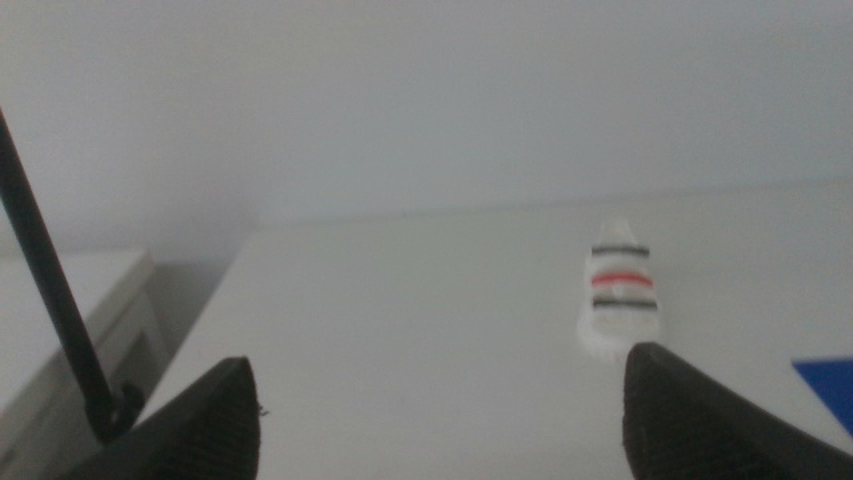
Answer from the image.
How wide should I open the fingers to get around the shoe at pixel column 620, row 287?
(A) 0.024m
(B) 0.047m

(B) 0.047m

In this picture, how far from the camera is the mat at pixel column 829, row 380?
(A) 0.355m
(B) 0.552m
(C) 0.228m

(A) 0.355m

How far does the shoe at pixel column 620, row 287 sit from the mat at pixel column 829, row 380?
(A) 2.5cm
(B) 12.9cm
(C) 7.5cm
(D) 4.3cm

(B) 12.9cm

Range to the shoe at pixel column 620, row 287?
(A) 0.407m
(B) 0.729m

(A) 0.407m

